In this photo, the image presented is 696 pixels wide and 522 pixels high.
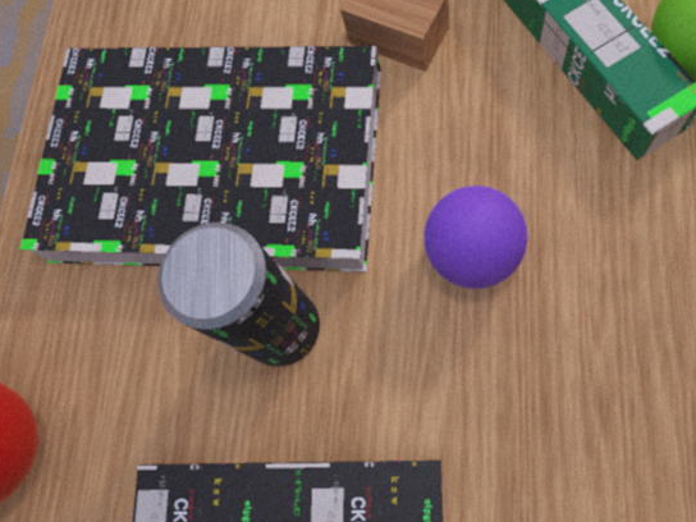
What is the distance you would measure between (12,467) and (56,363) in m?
0.08

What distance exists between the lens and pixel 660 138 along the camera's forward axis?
1.362 ft

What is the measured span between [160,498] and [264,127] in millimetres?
248

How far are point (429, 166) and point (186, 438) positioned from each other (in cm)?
24.4

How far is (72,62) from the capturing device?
1.618 feet

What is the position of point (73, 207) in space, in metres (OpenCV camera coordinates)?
(-0.185, -0.036, 0.456)

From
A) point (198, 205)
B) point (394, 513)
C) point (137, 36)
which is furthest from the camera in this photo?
point (137, 36)

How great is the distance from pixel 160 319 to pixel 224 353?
0.05 metres

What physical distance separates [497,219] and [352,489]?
0.600ft

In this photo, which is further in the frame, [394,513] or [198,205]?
[198,205]

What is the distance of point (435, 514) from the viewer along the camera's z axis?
0.38 m

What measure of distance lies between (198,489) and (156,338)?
0.11m

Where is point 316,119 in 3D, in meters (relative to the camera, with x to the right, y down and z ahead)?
(-0.021, -0.096, 0.446)

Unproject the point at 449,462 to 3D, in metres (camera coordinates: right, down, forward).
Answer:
(0.063, 0.124, 0.394)

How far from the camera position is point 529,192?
437 mm

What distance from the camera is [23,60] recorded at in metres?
1.64

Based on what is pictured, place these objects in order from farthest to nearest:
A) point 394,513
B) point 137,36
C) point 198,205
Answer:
point 137,36 → point 198,205 → point 394,513

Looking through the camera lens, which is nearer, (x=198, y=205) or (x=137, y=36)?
(x=198, y=205)

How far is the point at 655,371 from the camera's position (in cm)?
38.9

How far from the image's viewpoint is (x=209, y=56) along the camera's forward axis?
1.560ft

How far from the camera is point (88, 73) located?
0.49m

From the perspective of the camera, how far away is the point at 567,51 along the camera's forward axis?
1.435 ft
